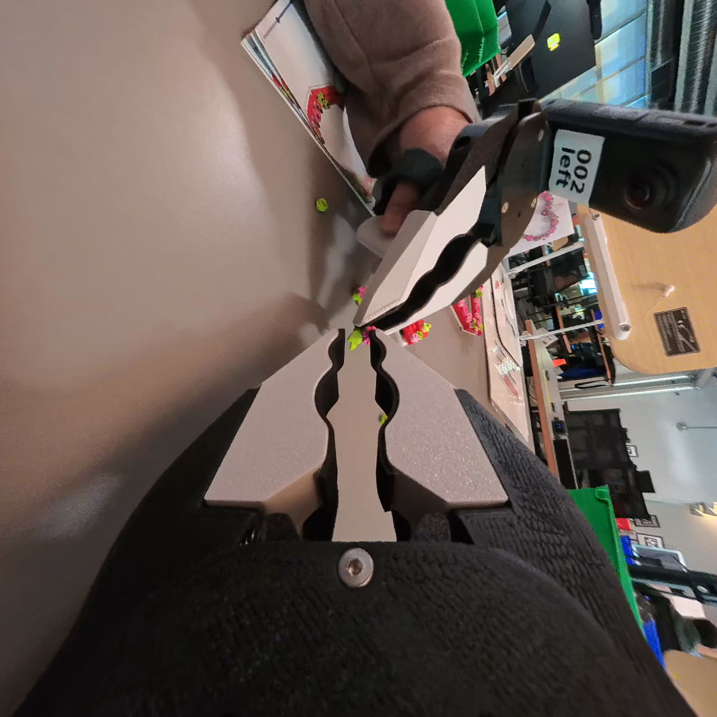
> quick q: the point at (12, 697) under 3.7 centimeters from the cam?
No.
> how far away is the point at (564, 274) from the point at (245, 421)
Report lengths in cm.
473.9
> how far away is the point at (311, 221) from the camera in this shot
Report lengths in cm.
18.7
> Give me the range from the camera to the point at (345, 18). Report lengths in cm.
19.0
